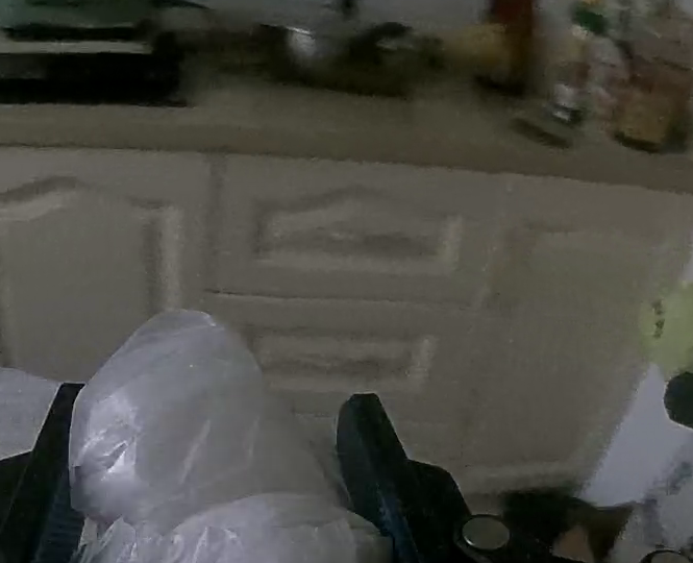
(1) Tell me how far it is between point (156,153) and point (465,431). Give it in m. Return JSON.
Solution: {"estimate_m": 0.746}
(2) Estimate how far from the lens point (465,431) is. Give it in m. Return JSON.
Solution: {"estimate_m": 1.212}
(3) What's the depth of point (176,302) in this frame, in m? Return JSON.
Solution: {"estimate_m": 0.988}
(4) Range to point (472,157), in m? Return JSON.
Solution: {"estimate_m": 0.940}
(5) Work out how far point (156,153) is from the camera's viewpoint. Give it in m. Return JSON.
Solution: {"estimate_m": 0.868}
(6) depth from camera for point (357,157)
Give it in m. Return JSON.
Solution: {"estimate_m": 0.914}
